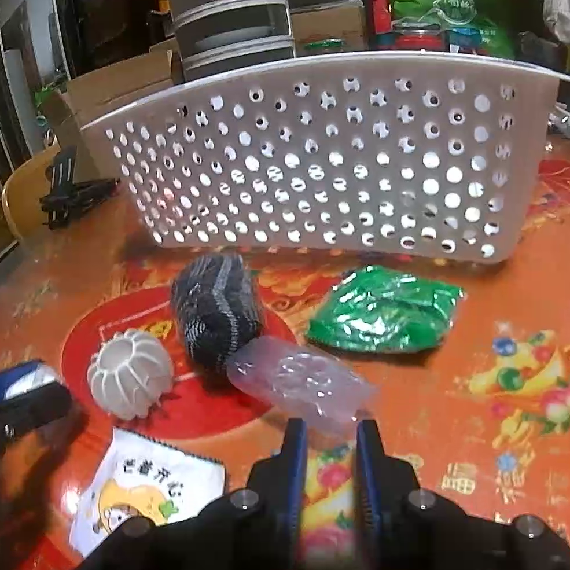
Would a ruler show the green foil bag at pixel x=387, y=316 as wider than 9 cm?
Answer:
no
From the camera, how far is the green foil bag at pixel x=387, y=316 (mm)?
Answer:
166 mm
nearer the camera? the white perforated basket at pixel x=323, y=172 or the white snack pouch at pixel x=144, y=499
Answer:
the white snack pouch
